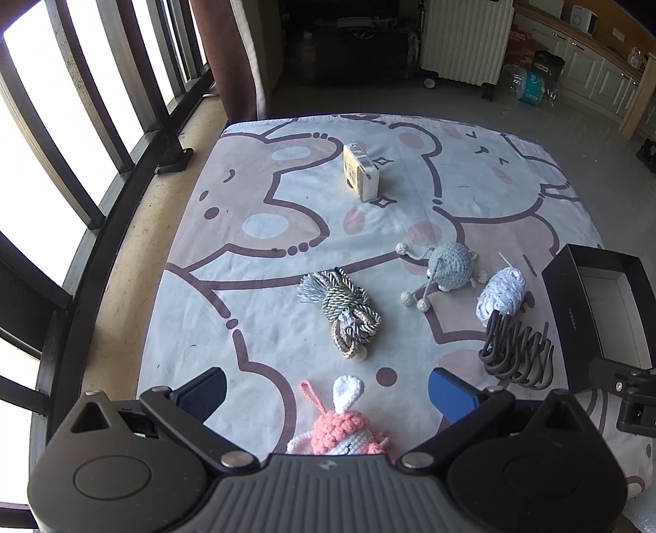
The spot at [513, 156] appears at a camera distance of 480 millimeters.
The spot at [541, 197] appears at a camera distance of 426 millimeters.
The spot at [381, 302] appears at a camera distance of 337 millimeters.
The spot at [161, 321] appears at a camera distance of 347 millimeters.
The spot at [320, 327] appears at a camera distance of 327 millimeters.
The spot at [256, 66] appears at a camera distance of 452 millimeters.
